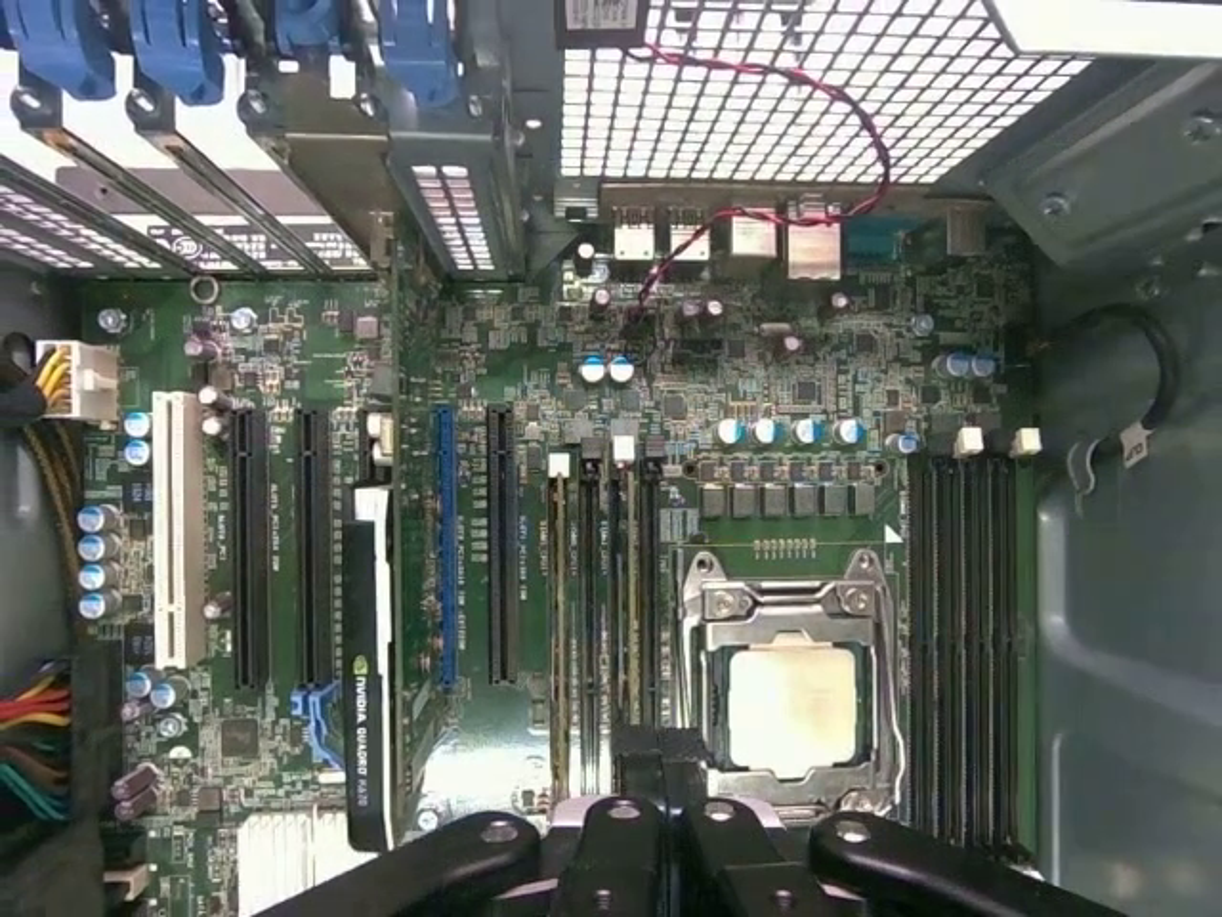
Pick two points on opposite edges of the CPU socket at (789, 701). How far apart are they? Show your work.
True size: about 7.7 cm
Edges: (789, 581), (789, 809)
Size in pixels = 809 - 581 = 228 px
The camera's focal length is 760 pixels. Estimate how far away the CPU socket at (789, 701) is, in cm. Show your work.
Distance from the camera = focal length * true size / size in pixels = 760 * 7.7 / 228 = 25.7 cm
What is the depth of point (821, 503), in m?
0.257
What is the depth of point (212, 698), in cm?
24.6
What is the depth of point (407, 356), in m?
0.188
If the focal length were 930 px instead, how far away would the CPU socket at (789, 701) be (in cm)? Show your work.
Distance from the camera = focal length * true size / size in pixels = 930 * 7.7 / 228 = 31.4 cm
